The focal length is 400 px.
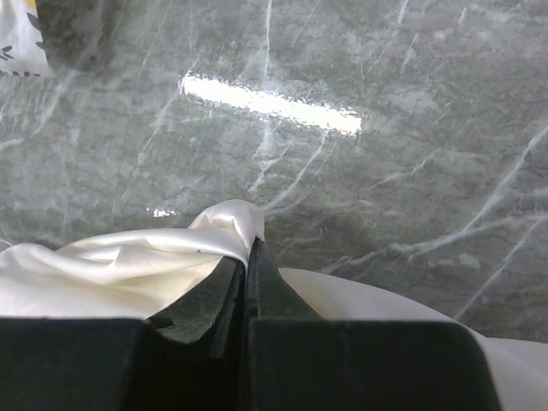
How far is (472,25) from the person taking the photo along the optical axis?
16.7 centimetres

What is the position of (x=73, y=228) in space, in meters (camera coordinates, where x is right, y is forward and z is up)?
(-0.133, 0.258, -0.015)

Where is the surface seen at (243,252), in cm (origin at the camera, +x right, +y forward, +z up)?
(-1.0, 12.7, -1.5)

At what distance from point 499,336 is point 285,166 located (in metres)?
0.125

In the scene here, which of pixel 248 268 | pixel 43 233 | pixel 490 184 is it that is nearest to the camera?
pixel 248 268

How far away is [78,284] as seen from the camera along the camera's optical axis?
200mm

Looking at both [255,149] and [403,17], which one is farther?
[255,149]

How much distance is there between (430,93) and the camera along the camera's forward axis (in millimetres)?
176

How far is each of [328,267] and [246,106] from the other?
9.3cm

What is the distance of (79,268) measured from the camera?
0.654 ft

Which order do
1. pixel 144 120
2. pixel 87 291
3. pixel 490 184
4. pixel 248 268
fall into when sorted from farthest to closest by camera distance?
pixel 144 120
pixel 87 291
pixel 490 184
pixel 248 268

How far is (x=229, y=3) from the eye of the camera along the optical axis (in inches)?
8.02

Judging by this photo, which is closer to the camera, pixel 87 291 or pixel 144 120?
pixel 87 291

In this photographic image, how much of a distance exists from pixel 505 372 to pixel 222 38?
20.7cm

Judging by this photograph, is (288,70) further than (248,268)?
Yes

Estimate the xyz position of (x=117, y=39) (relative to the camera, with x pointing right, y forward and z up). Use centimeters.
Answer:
(-9.3, 23.0, 9.8)

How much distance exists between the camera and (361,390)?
3.1 cm

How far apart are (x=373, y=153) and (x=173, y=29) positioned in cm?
12.9

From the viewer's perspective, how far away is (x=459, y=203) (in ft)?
0.580

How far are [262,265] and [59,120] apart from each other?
20.8cm

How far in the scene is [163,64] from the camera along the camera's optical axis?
221 mm

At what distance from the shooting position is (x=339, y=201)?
0.641 ft

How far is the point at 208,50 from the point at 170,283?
4.83 inches
